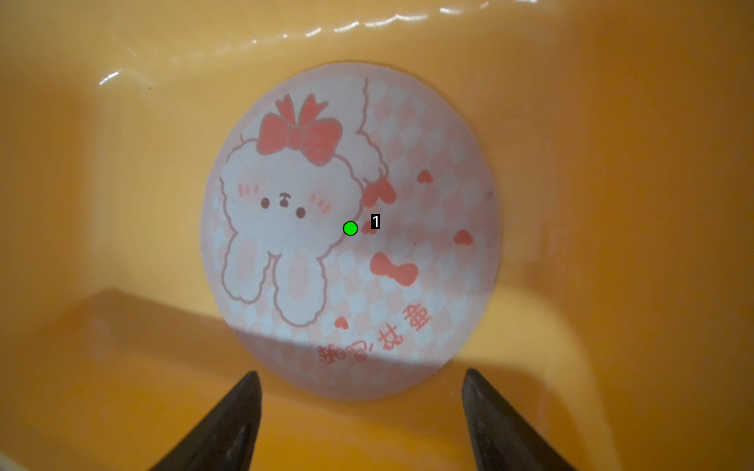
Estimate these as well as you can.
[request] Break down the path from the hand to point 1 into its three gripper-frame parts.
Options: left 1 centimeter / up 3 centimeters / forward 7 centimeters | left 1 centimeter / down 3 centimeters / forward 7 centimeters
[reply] left 1 centimeter / up 3 centimeters / forward 7 centimeters
